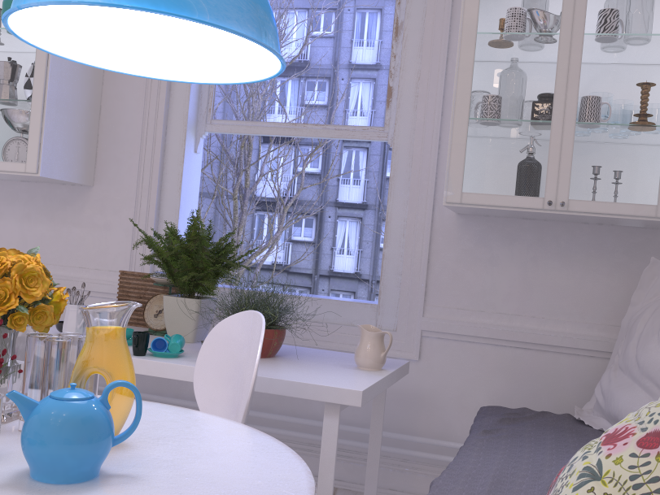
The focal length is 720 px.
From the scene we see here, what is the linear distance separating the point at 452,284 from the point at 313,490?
6.51ft

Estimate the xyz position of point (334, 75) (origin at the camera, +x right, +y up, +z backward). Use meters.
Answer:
(0.02, 0.81, -3.42)

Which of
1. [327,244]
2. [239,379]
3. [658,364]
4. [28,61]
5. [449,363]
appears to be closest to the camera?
[239,379]

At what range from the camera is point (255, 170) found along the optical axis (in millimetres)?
6998

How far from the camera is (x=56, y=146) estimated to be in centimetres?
334

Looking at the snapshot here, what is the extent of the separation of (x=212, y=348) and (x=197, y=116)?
180cm

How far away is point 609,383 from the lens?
8.37ft

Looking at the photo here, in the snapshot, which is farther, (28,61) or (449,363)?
(28,61)

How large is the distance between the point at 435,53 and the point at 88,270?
6.45 feet

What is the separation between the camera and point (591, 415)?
8.71ft

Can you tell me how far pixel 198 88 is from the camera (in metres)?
3.59

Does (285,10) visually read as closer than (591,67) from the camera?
No

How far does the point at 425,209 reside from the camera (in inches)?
123

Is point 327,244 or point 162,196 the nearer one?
point 162,196

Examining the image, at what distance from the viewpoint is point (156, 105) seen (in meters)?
3.52

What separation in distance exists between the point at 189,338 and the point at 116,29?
1.37 m

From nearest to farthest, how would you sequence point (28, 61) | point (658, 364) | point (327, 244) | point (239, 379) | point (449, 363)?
1. point (239, 379)
2. point (658, 364)
3. point (449, 363)
4. point (28, 61)
5. point (327, 244)

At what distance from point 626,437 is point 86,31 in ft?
4.72

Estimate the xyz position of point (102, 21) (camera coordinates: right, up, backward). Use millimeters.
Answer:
(-534, 531, -1727)

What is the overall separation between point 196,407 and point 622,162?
2.13 m

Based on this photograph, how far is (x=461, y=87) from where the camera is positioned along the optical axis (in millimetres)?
2697

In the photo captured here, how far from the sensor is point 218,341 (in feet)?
6.85

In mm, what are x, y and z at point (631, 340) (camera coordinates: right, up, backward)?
(1087, -334, -2553)
